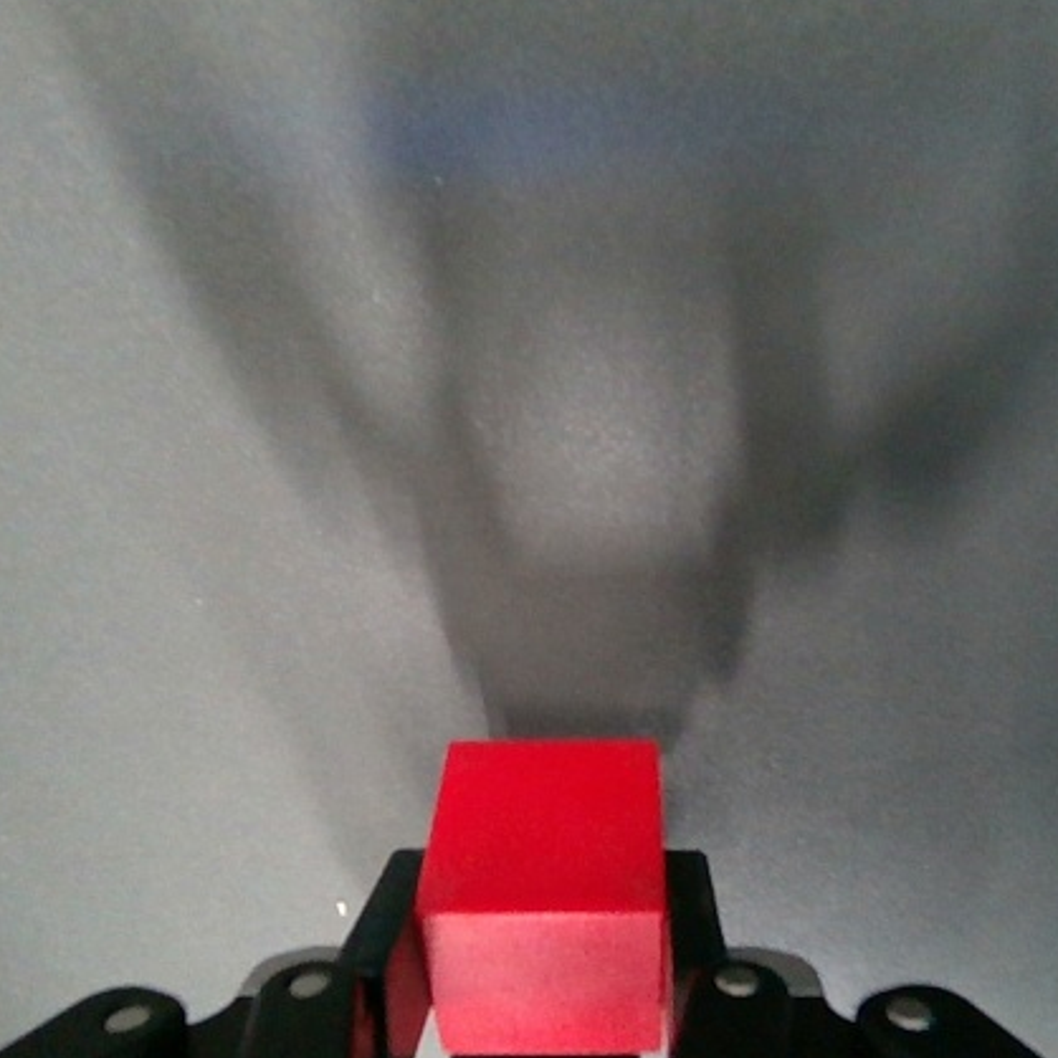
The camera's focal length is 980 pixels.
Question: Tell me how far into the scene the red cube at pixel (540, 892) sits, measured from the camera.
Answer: 0.139 m.

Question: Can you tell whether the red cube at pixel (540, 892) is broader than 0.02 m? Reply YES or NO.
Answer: YES.

